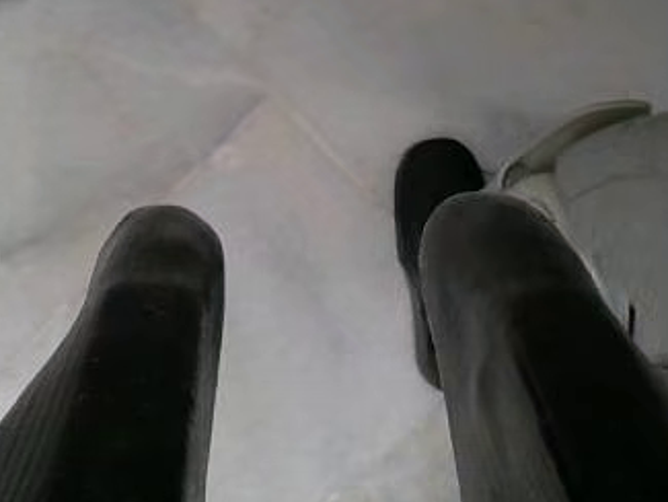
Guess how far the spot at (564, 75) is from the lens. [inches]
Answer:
24.7
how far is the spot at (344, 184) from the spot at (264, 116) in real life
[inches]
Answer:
3.1
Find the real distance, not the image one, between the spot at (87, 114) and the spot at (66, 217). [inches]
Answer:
3.2
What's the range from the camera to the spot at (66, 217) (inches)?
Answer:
25.0
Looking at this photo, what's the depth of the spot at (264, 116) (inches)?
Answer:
24.7
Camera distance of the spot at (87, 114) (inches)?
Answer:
24.6
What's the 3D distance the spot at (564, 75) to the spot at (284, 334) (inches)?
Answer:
11.2
